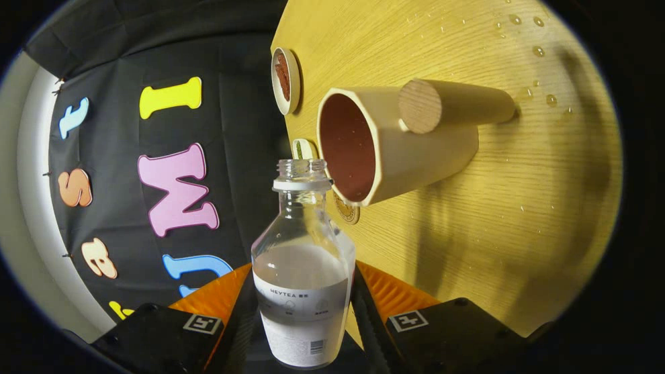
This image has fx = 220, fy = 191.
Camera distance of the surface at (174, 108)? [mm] 641 mm
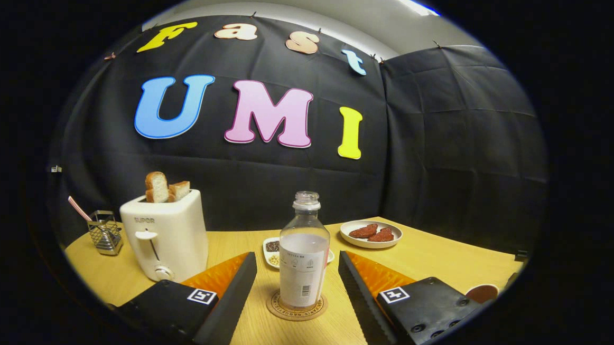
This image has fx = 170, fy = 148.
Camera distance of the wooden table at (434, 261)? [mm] 276 mm
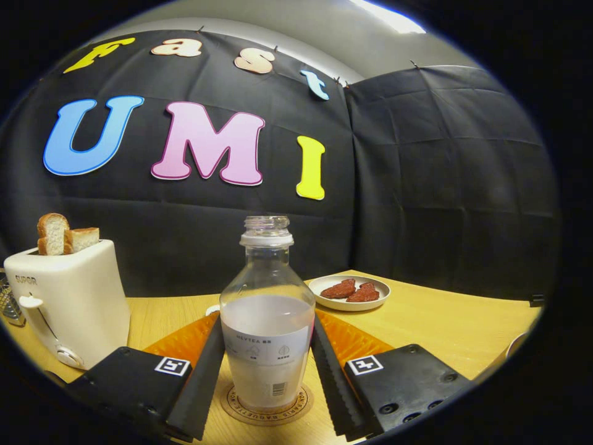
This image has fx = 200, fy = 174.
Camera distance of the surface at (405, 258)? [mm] 918 mm
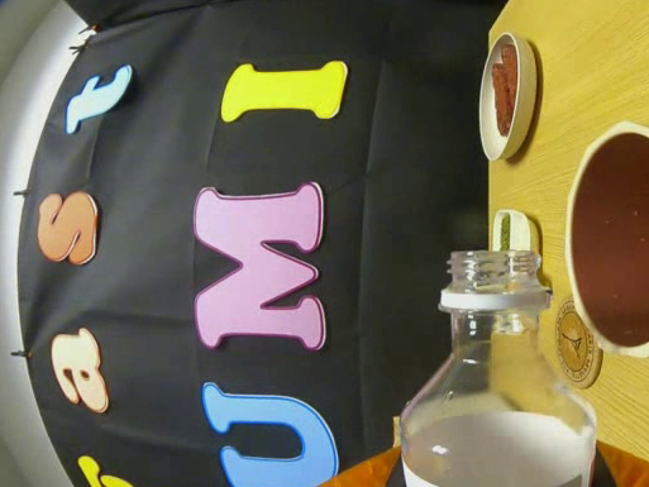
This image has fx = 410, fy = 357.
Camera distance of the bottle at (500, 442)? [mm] 81 mm
